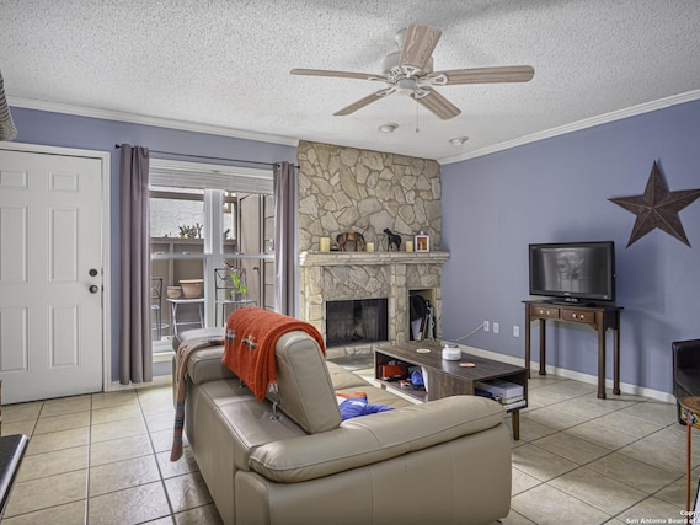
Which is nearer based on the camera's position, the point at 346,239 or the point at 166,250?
the point at 166,250

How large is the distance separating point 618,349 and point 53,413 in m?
4.63

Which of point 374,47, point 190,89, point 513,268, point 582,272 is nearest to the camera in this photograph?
point 374,47

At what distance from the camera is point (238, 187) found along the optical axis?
4410 mm

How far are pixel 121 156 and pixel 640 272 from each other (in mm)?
4679

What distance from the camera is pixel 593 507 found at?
6.74ft

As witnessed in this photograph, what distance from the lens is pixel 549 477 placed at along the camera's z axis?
2330mm

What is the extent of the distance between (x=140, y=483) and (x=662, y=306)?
13.3ft

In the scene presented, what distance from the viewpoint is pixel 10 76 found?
116 inches

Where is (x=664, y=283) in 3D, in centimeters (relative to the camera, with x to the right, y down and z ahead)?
(261, 17, 359)

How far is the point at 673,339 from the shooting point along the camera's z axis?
354 cm

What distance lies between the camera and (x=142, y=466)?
2.41 meters

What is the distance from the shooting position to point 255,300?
4660mm

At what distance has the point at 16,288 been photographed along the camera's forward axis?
3.39 metres

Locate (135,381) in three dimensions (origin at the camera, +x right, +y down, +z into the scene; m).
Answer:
(-1.94, 1.08, 3.78)

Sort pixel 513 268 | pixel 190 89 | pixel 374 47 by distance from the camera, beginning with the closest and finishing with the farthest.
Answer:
1. pixel 374 47
2. pixel 190 89
3. pixel 513 268

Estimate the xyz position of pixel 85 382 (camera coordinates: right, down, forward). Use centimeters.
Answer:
(-232, 106, 366)

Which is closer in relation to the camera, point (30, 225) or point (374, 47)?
point (374, 47)

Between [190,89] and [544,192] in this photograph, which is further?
[544,192]

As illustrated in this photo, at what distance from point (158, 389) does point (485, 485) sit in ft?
10.4

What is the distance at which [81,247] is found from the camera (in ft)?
11.9

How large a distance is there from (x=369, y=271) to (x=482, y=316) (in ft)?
4.84

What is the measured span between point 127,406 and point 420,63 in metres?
3.30
